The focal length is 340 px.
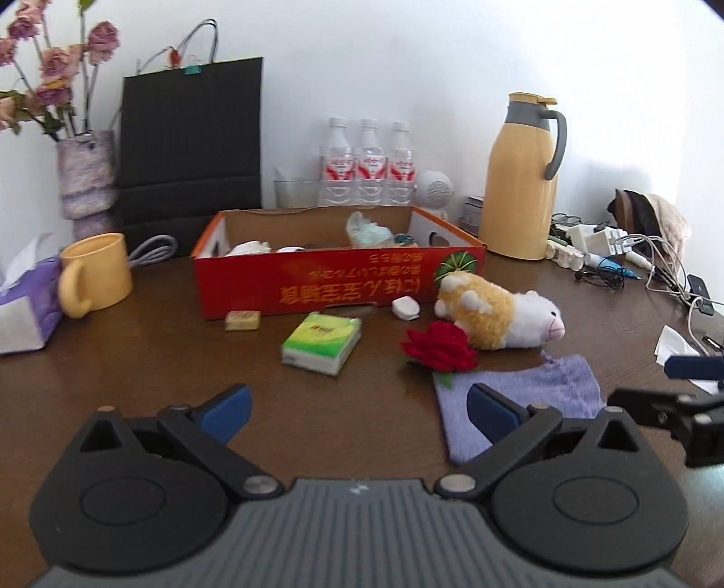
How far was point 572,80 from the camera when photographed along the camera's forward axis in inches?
25.75

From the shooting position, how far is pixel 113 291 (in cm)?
35.2

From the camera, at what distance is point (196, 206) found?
1.640 feet

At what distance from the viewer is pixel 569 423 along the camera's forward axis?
79 millimetres

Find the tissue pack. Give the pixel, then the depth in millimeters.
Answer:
(322,342), 281 millimeters

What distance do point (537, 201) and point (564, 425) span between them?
1.854ft

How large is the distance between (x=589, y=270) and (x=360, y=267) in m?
0.502

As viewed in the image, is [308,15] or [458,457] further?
[308,15]

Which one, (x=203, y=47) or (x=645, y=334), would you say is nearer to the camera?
(x=645, y=334)

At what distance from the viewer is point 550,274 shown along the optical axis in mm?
528

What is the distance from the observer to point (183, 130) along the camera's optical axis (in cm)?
44.1

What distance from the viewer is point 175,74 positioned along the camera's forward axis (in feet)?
1.309

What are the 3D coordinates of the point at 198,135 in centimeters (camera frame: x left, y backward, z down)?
(26.0, -45.2, -26.9)

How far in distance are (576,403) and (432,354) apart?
133 mm

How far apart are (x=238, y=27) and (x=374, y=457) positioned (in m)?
0.719

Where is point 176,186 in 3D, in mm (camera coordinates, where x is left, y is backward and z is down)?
(304, -476, -194)

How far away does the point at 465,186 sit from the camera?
0.734 metres

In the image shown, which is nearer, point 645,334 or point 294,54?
point 645,334
